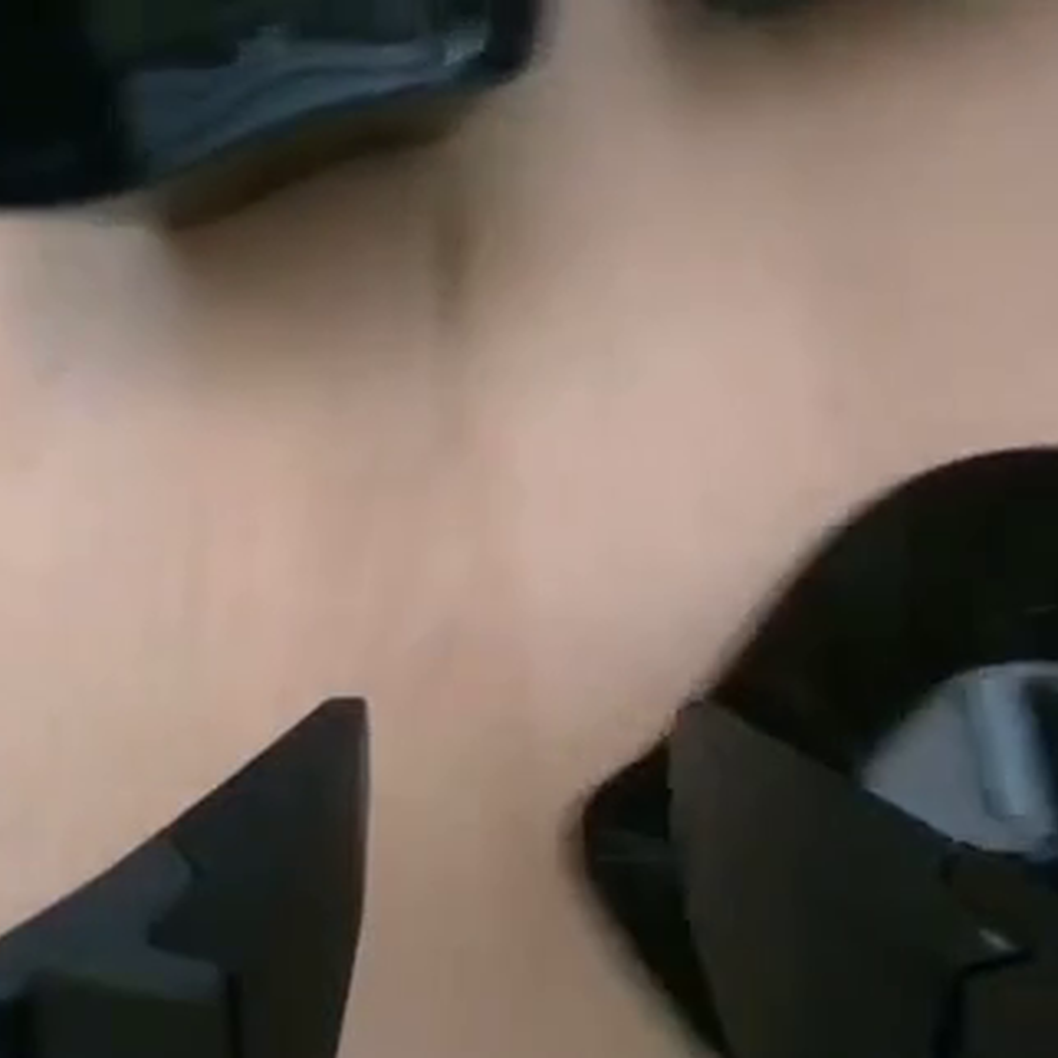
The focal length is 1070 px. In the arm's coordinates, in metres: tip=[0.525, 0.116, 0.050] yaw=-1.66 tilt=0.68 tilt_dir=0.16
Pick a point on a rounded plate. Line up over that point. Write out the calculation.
Rounded plate: pixel (934, 770)
Where the gripper would land: (558, 806)
Offset right in the image ≈ 0.043 m
Offset up in the image ≈ 0.001 m
Image right, in the arm's axes = (cos(yaw), sin(yaw)) = (cos(-1.66), sin(-1.66)) = (-0.089, -0.996)
Image up, in the arm's axes = (-sin(yaw), cos(yaw)) = (0.996, -0.089)
Move = offset right × image right + offset up × image up = 0.043 × (-0.089, -0.996) + 0.001 × (0.996, -0.089) = (-0.003, -0.043) m
New position = tip + move = (0.525, 0.116) + (-0.003, -0.043) = (0.522, 0.073) m
Distance to move = √((-0.003)² + (-0.043)²) = 0.043 m
Already lined up (within 0.02 m)? 0.043 ≥ 0.02, so no
